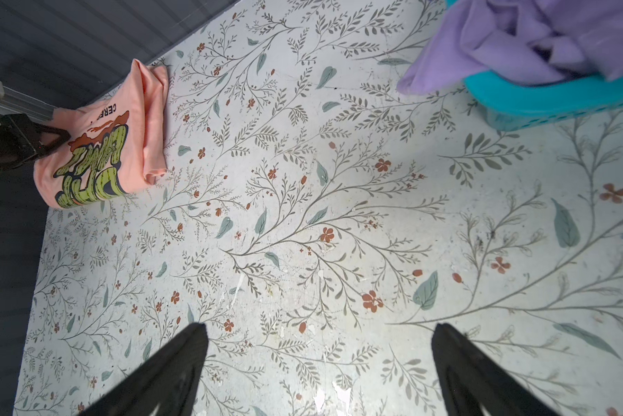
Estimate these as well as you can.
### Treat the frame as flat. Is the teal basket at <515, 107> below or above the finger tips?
above

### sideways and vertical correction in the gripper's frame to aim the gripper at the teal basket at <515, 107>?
right by 3.7 in; up by 3.0 in

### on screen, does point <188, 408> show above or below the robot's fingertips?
below

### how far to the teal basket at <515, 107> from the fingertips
5.3 in

